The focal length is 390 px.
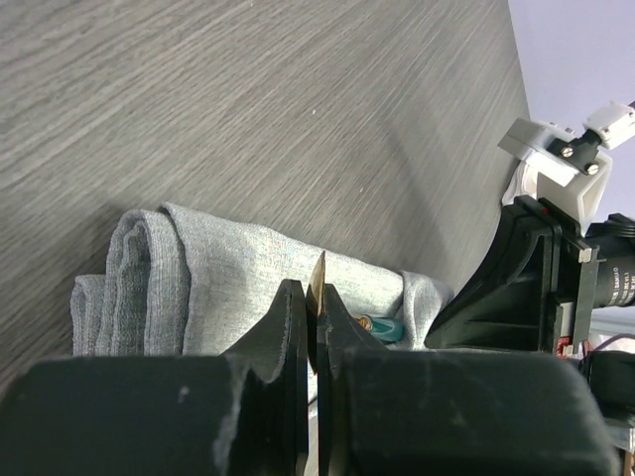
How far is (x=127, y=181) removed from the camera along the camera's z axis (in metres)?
0.154

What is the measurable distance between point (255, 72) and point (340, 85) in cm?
7.1

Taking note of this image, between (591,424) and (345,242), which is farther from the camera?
(345,242)

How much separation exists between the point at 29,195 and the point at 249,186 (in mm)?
94

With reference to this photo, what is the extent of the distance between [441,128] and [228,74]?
9.24 inches

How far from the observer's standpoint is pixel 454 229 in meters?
0.385

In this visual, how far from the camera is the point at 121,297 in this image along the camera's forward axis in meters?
0.141

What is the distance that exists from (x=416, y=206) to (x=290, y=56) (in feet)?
0.542

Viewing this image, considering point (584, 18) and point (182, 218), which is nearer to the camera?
point (182, 218)

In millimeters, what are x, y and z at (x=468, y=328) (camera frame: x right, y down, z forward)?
(112, 66, 290)

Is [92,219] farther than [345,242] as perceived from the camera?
No

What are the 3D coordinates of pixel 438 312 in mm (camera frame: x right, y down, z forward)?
(92, 56, 298)

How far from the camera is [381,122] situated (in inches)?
11.28

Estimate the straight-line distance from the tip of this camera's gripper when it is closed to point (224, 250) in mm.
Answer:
43

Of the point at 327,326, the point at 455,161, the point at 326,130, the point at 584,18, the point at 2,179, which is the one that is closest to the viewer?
the point at 327,326

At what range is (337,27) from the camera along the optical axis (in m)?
0.248

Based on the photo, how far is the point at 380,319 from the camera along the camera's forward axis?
0.252m

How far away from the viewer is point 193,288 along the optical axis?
15.1 cm

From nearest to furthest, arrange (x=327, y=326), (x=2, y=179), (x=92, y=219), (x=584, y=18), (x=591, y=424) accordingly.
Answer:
(x=591, y=424)
(x=327, y=326)
(x=2, y=179)
(x=92, y=219)
(x=584, y=18)

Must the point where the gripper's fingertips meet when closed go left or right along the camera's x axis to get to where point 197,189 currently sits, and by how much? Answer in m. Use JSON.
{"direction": "left", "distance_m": 0.052}

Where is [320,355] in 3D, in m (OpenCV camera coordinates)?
(0.001, 0.023, 0.079)

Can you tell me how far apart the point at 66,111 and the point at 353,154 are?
0.555 feet

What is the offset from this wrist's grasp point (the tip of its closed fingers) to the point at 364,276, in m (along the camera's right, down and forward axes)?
(0.032, 0.004, 0.094)

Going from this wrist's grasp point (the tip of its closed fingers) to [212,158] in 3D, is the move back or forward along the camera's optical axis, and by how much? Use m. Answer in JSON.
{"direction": "forward", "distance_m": 0.034}

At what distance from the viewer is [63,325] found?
5.47 inches

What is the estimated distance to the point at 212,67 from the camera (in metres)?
0.182

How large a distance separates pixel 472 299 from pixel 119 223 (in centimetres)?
23.6
